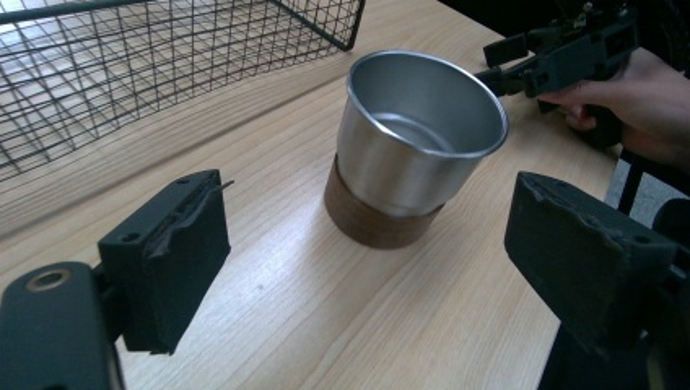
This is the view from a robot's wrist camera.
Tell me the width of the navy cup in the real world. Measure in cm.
The camera can't see the navy cup from here.
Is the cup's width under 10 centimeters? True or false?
true
